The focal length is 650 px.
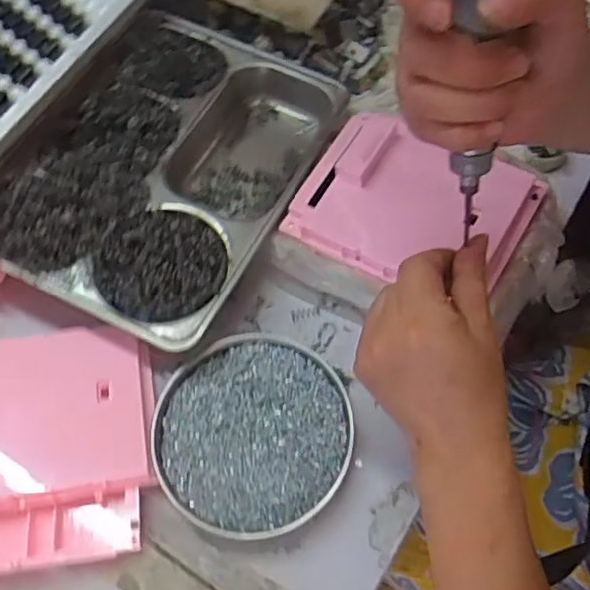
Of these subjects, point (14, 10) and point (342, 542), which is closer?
point (342, 542)

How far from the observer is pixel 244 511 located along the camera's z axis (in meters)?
0.426

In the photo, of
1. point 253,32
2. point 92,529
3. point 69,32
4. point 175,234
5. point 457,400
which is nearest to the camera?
point 457,400

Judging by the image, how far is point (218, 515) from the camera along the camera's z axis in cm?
42.6

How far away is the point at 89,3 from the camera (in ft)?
1.861

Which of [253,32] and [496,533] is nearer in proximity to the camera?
[496,533]

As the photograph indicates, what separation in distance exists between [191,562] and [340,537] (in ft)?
0.331

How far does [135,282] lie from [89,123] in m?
0.160

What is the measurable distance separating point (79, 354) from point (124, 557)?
0.146 meters

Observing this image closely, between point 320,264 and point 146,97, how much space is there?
21.3 cm

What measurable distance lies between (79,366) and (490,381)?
293mm

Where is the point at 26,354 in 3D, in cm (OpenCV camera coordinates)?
(-19.5, 4.3, 47.6)

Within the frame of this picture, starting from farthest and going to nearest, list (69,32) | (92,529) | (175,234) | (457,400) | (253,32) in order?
(253,32)
(69,32)
(175,234)
(92,529)
(457,400)

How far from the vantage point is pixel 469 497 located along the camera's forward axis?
339 mm

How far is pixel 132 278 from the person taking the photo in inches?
18.61

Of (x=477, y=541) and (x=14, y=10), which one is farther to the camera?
(x=14, y=10)

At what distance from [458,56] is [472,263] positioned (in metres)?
0.121

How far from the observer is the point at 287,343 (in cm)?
47.7

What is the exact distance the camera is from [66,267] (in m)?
0.486

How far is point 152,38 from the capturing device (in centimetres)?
58.1

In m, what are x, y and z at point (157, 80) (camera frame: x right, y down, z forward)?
(-0.118, -0.183, 0.558)

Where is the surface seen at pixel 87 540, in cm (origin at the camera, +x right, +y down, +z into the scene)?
(-13.3, 15.7, 42.0)

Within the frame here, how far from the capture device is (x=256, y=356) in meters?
0.477
